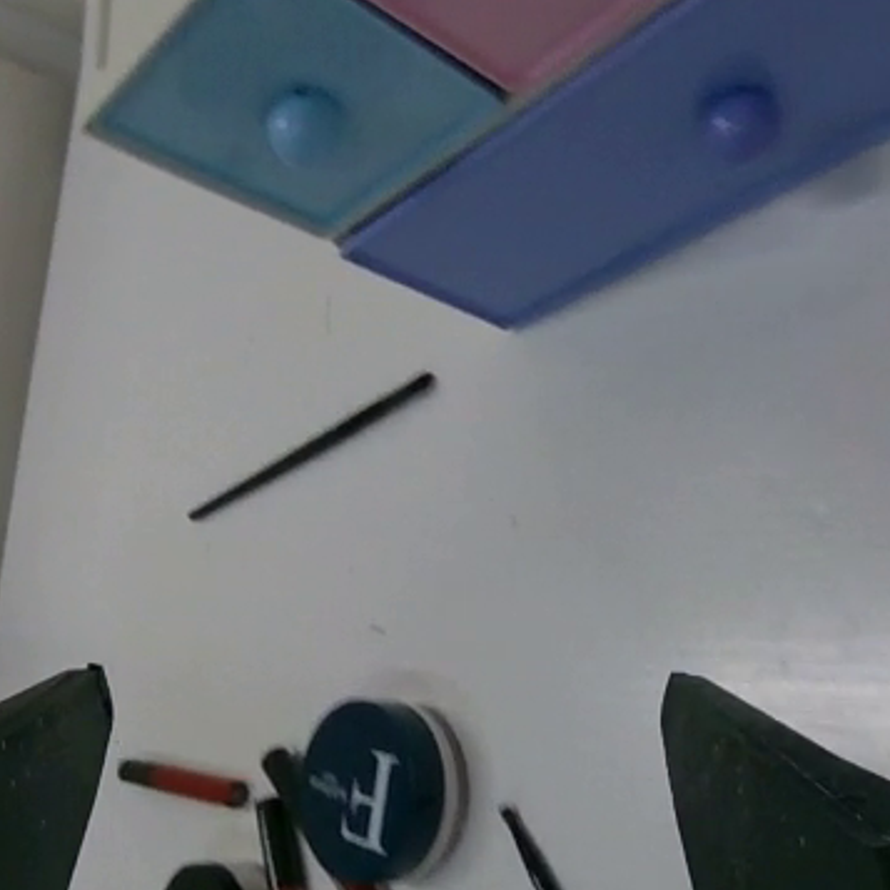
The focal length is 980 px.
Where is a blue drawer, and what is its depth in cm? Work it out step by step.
Pixel: (282, 95)
Opposite edges: (171, 31), (402, 183)
Span in the image = sqrt((402 - 171)^2 + (183 - 31)^2) = 277 px
Real span: about 7.2 cm
Depth = focal length * real span / span in the image = 980 * 7.2 / 277 = 25.5 cm
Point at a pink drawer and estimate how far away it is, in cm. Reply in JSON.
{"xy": [522, 33], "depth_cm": 22.2}
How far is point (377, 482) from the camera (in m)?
0.398
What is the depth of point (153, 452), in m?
0.556
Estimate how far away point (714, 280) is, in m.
0.292
